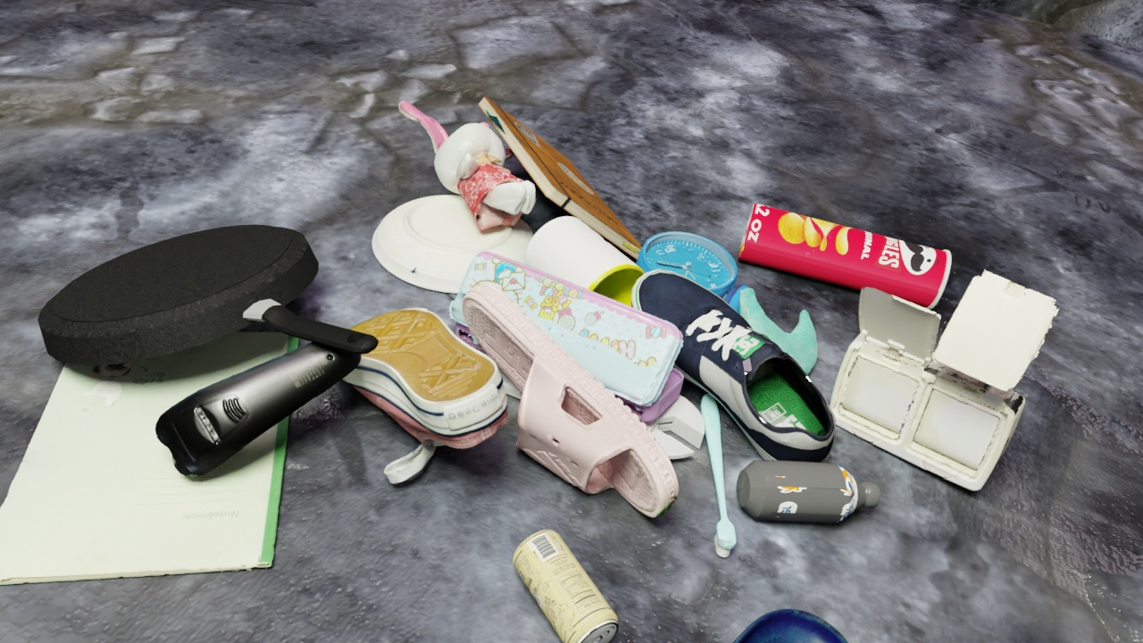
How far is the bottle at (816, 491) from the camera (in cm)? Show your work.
Opposite edges: (736, 488), (880, 496)
Actual size across the line of sight ≈ 11.4 cm
Apparent size = sqrt((880 - 736)^2 + (496 - 488)^2) = 144 px
Focal length ≈ 820 px
Distance = focal length * actual size / apparent size = 820 * 11.4 / 144 = 64.9 cm
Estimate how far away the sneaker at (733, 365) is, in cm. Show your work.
Opposite edges: (647, 272), (825, 459)
Actual size across the line of sight ≈ 22.4 cm
Apparent size = sqrt((825 - 647)^2 + (459 - 272)^2) = 258 px
Distance = focal length * actual size / apparent size = 820 * 22.4 / 258 = 71.2 cm
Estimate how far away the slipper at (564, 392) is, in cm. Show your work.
Opposite edges: (463, 301), (675, 500)
Actual size across the line of sight ≈ 22.7 cm
Apparent size = sqrt((675 - 463)^2 + (500 - 301)^2) = 291 px
Distance = focal length * actual size / apparent size = 820 * 22.7 / 291 = 64.0 cm
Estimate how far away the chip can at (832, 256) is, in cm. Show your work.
Opposite edges: (745, 230), (946, 282)
Actual size across the line of sight ≈ 23.7 cm
Apparent size = sqrt((946 - 745)^2 + (282 - 230)^2) = 208 px
Distance = focal length * actual size / apparent size = 820 * 23.7 / 208 = 93.4 cm
